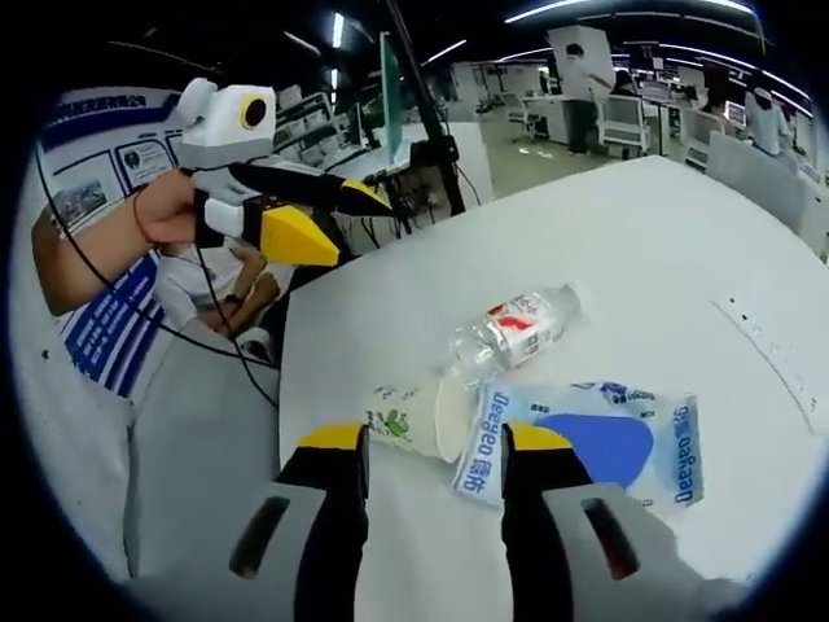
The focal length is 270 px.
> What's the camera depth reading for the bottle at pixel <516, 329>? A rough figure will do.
Maybe 23 centimeters.
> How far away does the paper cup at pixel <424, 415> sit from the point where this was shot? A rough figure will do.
It's about 18 centimeters away.
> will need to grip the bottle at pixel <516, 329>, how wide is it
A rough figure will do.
6 centimeters, roughly.
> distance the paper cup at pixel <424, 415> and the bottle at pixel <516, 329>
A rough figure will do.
Close to 11 centimeters.
